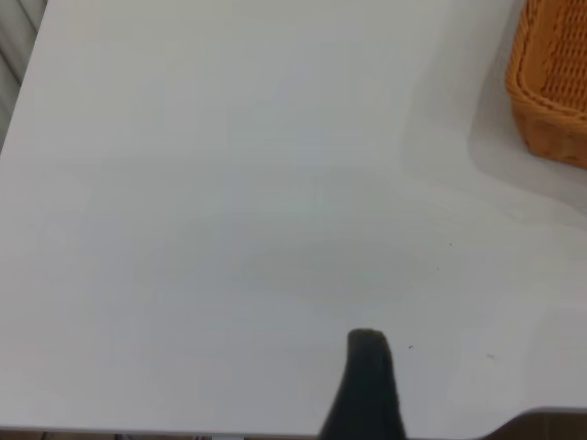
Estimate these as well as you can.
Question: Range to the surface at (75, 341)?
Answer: 50.5 centimetres.

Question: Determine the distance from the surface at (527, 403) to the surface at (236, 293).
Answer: 23.8 centimetres.

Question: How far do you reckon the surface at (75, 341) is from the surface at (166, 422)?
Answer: 10.2 centimetres.

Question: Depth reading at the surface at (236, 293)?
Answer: 51.6 centimetres.

